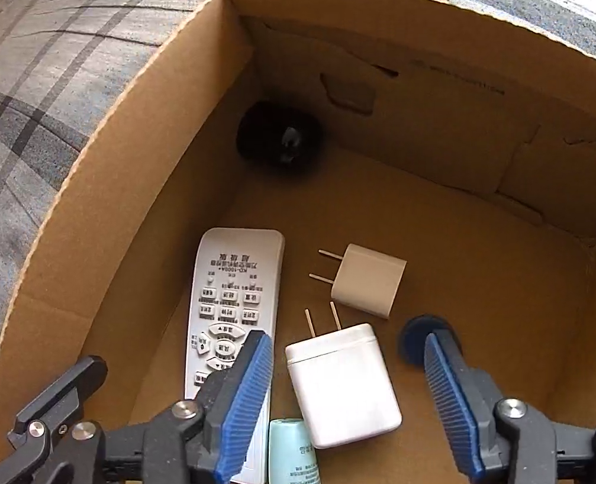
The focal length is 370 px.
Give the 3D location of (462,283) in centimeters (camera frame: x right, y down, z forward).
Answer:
(8.4, 2.1, 17.5)

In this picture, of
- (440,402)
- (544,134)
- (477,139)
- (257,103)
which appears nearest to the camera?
(440,402)

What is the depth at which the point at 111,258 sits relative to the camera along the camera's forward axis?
5.49 inches

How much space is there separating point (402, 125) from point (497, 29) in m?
0.078

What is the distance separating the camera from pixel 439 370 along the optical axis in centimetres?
9.2

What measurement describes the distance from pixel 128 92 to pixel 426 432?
0.662 feet

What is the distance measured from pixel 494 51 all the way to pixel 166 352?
220 mm

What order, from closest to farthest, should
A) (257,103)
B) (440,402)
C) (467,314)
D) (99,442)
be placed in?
(99,442) < (440,402) < (467,314) < (257,103)

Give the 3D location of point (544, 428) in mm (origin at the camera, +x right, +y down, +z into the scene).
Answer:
(52, 41, 59)

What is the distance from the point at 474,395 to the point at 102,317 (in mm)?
153

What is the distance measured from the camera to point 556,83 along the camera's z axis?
9.4cm

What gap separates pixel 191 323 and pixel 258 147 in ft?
0.331

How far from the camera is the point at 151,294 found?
0.182 m

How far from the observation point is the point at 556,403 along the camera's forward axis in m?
0.134

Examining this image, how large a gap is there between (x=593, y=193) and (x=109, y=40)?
17.57 inches

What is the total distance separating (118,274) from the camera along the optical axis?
152 mm

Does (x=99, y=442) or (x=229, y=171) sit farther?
(x=229, y=171)

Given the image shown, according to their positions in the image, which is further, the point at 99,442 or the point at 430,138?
the point at 430,138

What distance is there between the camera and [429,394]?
0.533 ft

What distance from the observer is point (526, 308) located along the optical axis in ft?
0.532

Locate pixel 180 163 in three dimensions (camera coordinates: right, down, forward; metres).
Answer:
(-0.056, -0.037, 0.165)

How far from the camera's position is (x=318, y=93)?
0.180 meters
